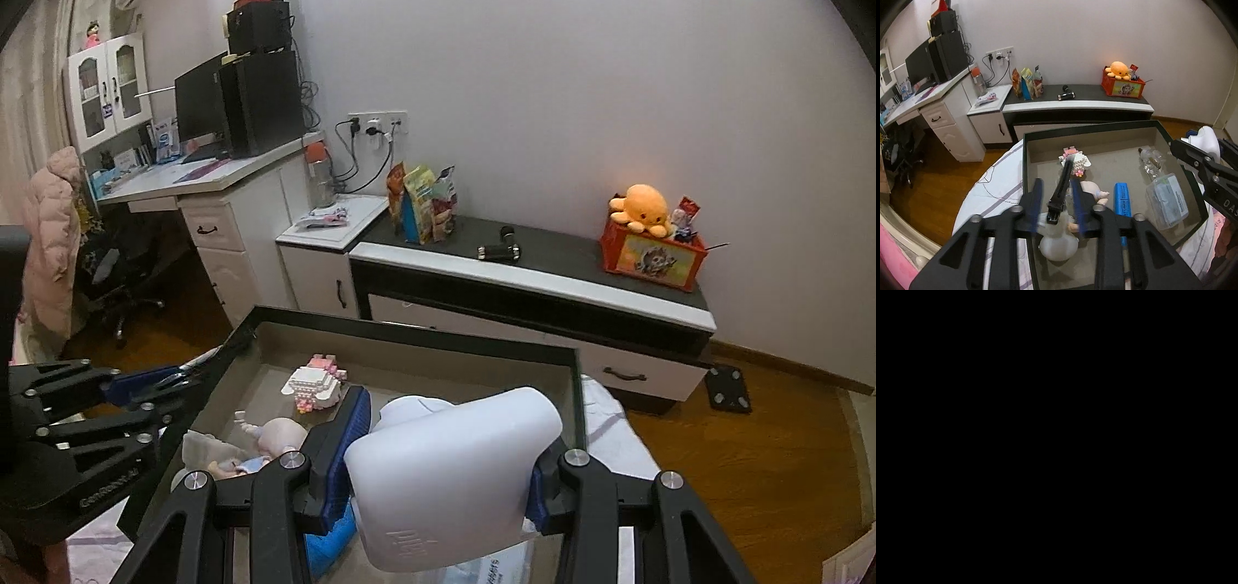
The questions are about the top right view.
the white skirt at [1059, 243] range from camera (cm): 12.6
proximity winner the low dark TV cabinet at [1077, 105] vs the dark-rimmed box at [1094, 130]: dark-rimmed box
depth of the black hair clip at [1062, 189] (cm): 10.7
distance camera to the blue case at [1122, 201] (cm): 17.6
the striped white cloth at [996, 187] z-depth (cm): 21.5
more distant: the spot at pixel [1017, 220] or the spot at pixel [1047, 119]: spot at pixel [1047, 119]
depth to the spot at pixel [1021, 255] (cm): 14.5
